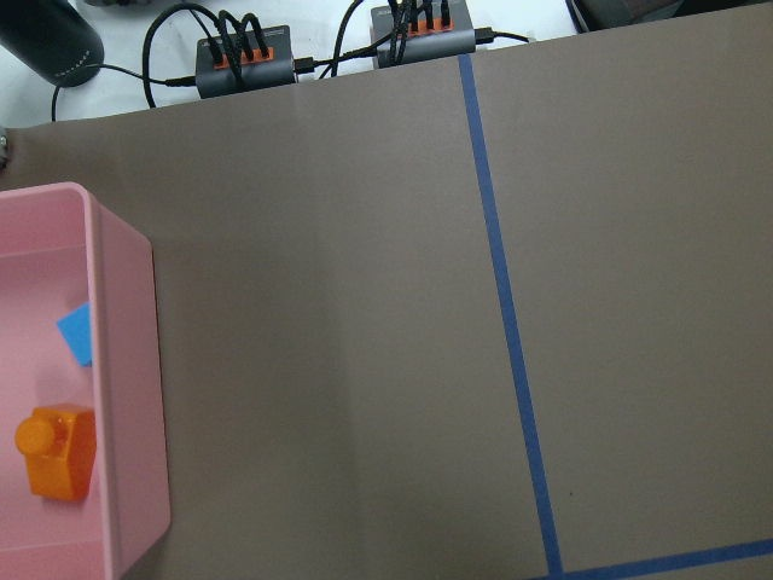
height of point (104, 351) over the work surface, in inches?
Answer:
It's 3.7 inches up.
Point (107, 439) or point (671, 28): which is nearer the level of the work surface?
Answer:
It's point (671, 28).
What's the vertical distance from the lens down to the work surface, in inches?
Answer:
The camera is at 16.5 inches.
